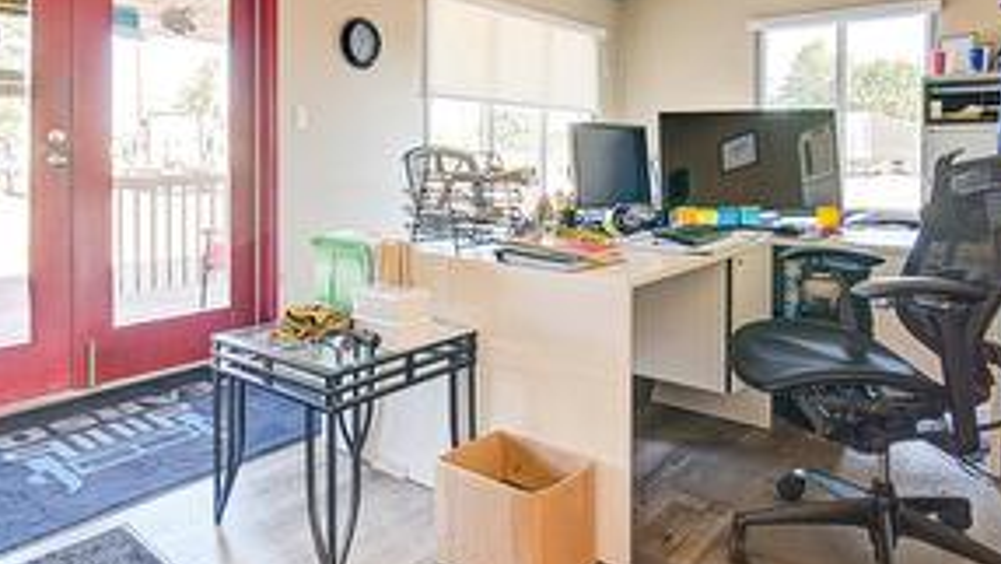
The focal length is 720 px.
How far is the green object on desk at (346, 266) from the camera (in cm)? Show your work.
Opposite edges: (345, 232), (345, 311)
Physical size ~ 24.0 cm
Size in the image = 311 - 232 = 79 px
Distance = focal length * physical size / size in the image = 720 * 24.0 / 79 = 218.7 cm
